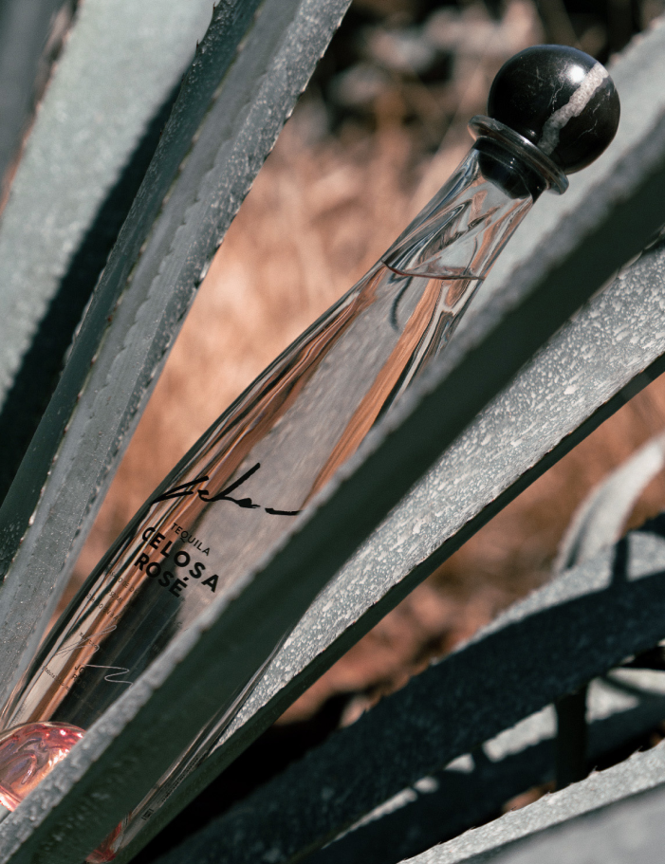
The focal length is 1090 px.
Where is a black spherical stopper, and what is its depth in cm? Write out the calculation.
Pixel: (557, 103)
Opposite edges: (504, 64), (610, 140)
Apparent size = sqrt((610 - 504)**2 + (140 - 64)**2) = 130 px
True size ~ 4.2 cm
Depth = focal length * true size / apparent size = 1090 * 4.2 / 130 = 35.2 cm
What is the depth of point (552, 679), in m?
0.49
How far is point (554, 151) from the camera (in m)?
0.36
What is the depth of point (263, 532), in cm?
40.0
